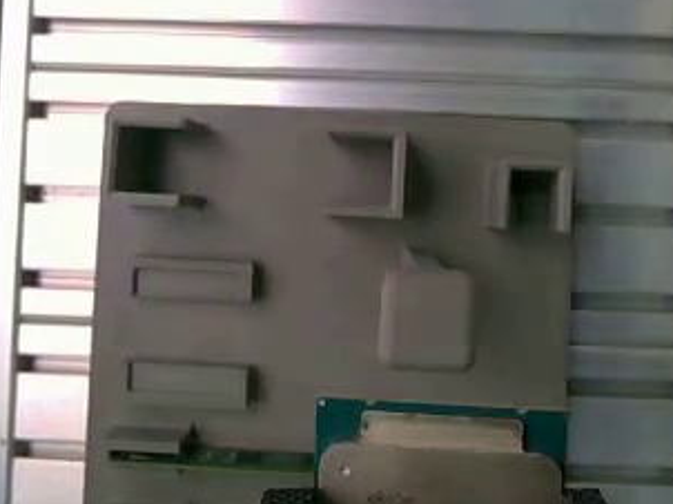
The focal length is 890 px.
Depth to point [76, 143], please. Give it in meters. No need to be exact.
About 0.42 m.

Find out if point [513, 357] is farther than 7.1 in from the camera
Yes.

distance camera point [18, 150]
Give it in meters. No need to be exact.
Depth: 0.42 m.

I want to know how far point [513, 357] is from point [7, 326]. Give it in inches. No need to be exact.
Roughly 9 in.

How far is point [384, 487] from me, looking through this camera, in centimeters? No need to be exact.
Roughly 16 cm.

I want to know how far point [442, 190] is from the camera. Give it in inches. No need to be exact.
Somewhere near 16 in.

